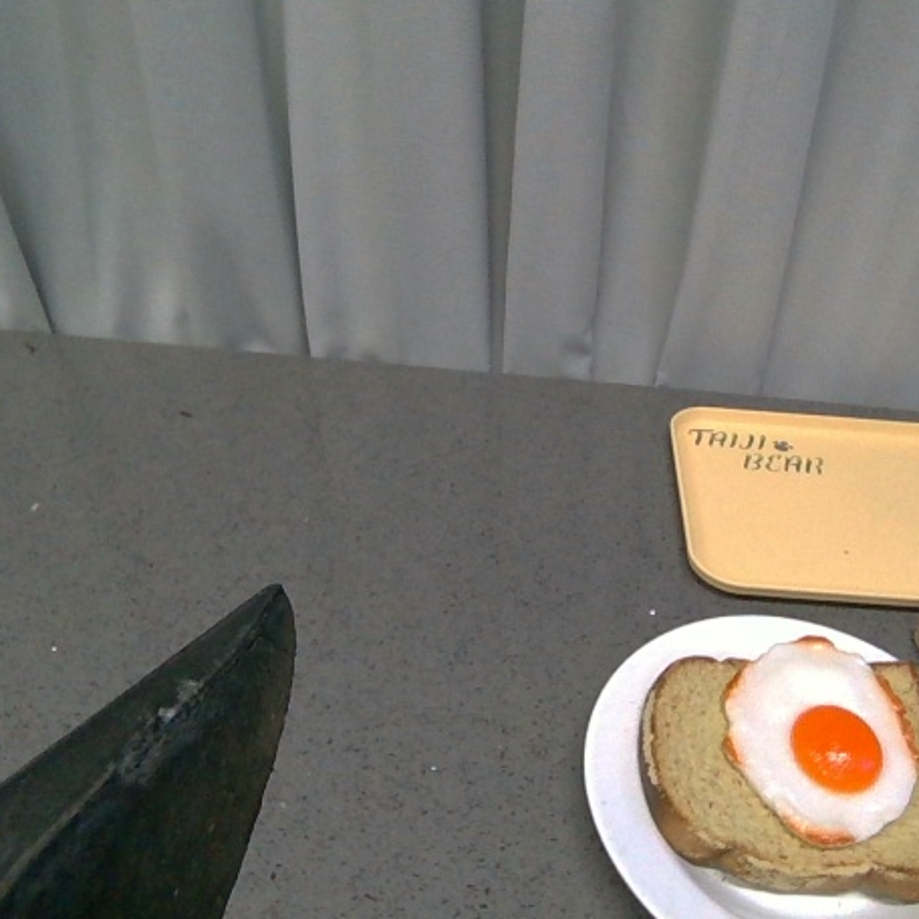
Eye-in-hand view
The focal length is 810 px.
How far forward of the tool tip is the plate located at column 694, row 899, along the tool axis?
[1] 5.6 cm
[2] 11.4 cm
2
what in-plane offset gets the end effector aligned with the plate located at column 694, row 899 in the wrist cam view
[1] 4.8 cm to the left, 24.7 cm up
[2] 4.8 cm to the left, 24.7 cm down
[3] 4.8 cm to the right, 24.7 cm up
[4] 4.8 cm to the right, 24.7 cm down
4
